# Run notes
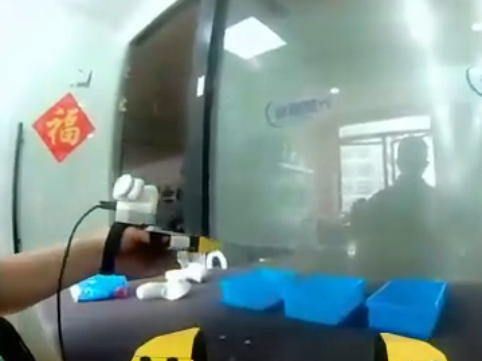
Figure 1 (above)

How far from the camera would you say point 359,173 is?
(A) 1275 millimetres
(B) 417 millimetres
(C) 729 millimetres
C
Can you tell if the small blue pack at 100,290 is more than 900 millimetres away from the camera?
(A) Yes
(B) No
B
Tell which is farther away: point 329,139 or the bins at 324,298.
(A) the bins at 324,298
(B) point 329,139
B
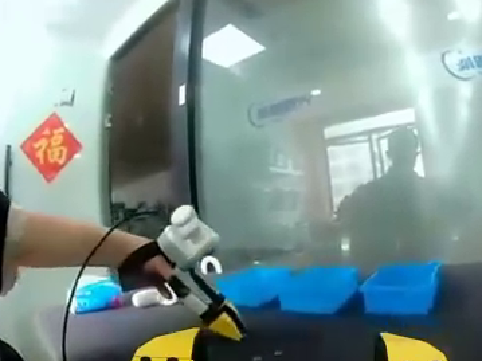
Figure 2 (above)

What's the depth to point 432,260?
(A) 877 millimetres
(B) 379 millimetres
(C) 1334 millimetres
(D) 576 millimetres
D
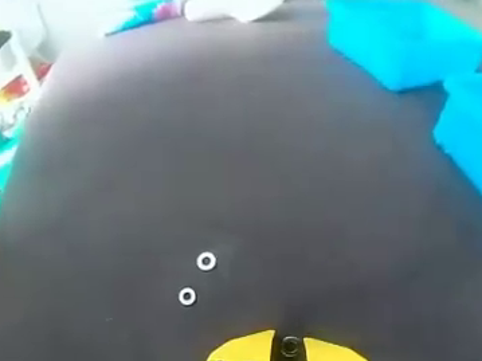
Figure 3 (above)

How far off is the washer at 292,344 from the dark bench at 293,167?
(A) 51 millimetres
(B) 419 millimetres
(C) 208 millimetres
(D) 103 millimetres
D
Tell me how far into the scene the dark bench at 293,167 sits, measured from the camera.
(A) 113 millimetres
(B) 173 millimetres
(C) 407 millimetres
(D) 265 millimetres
B
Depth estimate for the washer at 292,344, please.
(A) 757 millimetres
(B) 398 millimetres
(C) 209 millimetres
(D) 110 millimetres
D
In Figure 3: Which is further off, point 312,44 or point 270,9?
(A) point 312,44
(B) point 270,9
B
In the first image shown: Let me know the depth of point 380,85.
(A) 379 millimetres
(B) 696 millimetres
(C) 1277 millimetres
B
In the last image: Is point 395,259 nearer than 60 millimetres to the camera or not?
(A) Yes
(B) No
B
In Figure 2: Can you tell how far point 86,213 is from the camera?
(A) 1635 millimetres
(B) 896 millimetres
A
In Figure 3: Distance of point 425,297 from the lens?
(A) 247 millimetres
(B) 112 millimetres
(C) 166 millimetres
B
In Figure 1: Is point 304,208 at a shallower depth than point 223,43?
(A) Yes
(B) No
A
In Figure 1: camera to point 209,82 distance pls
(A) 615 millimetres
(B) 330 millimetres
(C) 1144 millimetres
C
